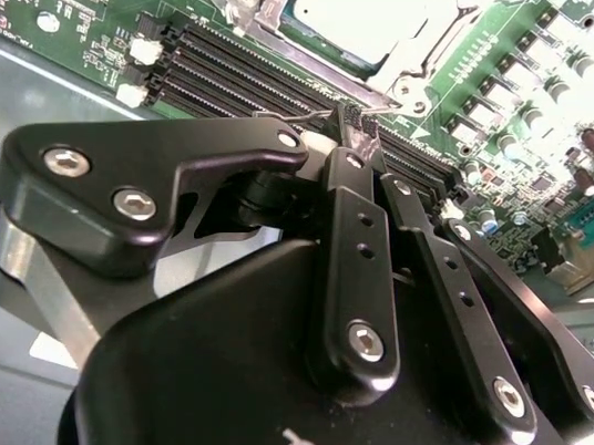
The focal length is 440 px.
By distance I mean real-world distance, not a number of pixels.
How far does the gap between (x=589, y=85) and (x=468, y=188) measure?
0.066 metres

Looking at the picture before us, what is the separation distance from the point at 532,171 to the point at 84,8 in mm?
208

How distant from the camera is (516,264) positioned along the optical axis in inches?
9.54

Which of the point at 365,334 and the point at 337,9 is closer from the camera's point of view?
the point at 365,334

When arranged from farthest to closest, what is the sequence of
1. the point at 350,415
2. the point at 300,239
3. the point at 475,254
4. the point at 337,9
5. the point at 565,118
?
the point at 565,118 > the point at 337,9 > the point at 475,254 > the point at 300,239 > the point at 350,415

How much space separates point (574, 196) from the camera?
212mm

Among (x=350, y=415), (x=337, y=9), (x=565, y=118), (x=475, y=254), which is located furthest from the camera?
(x=565, y=118)

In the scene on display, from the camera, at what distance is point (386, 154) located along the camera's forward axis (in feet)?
0.661

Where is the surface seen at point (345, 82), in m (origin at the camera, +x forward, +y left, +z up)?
(0.182, -0.020, 0.059)

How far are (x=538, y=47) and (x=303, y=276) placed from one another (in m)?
0.140

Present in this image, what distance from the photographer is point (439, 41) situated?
0.538 feet

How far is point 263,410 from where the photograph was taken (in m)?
0.060

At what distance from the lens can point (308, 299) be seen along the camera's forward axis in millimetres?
82

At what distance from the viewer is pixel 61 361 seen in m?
0.118

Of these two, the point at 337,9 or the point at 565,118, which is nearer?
the point at 337,9

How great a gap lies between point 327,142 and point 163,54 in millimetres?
79

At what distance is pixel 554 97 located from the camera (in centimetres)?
17.4

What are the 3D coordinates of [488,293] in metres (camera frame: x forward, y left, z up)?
(0.112, -0.050, -0.019)

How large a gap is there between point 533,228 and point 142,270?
0.215m

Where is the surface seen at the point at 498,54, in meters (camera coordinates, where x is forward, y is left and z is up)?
(0.170, -0.081, 0.067)

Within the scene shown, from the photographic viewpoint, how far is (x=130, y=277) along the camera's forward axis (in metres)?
0.077

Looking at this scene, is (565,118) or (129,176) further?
(565,118)
